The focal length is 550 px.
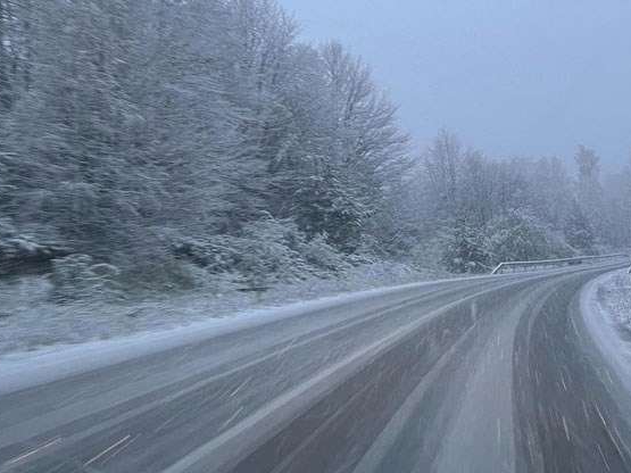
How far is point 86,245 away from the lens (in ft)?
42.3

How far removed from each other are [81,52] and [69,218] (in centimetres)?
376

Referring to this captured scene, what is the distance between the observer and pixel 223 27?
19.5 m

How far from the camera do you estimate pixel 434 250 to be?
129 feet

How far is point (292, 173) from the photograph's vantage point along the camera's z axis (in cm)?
2527

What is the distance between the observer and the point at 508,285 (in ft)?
78.5

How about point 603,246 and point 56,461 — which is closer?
point 56,461

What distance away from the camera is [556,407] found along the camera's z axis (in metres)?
5.20

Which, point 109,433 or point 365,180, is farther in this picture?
point 365,180

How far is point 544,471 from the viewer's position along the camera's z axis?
143 inches

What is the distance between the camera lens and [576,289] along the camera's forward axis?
870 inches

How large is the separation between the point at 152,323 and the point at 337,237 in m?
18.0

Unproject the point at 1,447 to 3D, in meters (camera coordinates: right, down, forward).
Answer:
(-2.12, 1.43, 3.70)

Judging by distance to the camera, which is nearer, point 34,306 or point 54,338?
point 54,338

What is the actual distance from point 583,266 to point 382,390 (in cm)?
4949

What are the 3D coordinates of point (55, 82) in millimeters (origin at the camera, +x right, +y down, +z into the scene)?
(-5755, -3405, 12119)

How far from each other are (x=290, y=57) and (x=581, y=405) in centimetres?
2437

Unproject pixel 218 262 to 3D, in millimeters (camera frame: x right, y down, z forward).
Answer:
(-3149, 832, 17947)

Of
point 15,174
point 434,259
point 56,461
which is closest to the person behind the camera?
point 56,461

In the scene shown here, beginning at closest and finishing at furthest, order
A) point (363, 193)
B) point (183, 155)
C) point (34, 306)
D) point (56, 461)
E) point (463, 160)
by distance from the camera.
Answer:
1. point (56, 461)
2. point (34, 306)
3. point (183, 155)
4. point (363, 193)
5. point (463, 160)

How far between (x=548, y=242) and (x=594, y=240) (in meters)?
19.8

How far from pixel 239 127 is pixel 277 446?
1708 centimetres

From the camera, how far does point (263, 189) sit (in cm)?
2136
